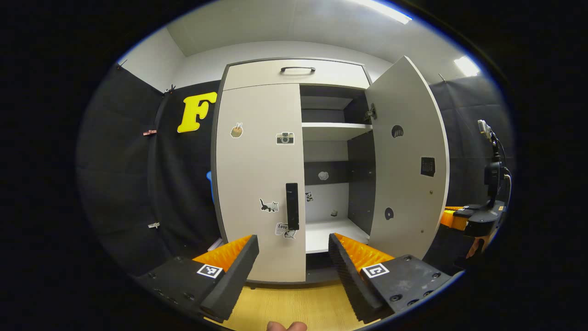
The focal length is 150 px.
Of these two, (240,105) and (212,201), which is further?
(212,201)

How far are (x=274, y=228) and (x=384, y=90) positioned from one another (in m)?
0.545

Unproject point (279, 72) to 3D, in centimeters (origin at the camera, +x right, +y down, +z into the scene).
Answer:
(-4.4, -36.2, 39.1)

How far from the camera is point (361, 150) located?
20.92 inches

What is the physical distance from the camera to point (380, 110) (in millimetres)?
336

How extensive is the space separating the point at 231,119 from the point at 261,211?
31.2 cm

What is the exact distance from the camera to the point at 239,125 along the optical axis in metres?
0.385

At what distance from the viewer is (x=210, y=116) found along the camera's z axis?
774mm

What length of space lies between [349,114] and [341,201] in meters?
0.489

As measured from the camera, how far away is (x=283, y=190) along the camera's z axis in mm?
390

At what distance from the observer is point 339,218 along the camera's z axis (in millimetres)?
715

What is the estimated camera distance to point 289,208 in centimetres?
35.4

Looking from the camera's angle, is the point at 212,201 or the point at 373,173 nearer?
the point at 373,173

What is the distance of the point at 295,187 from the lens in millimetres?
353

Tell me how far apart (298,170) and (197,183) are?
0.708 meters

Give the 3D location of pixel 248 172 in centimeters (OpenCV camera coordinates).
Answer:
(-11.8, 1.2, 38.6)

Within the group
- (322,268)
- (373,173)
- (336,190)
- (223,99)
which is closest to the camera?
(223,99)

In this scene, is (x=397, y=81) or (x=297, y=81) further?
(x=297, y=81)

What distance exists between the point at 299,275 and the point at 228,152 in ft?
1.747

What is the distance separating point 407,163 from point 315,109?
21.77 inches

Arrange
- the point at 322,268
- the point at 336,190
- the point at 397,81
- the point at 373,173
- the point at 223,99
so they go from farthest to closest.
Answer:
1. the point at 336,190
2. the point at 322,268
3. the point at 373,173
4. the point at 223,99
5. the point at 397,81

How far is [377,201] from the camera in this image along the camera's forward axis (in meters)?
0.397

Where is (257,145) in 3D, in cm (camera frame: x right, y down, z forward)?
(-9.3, -7.1, 38.7)
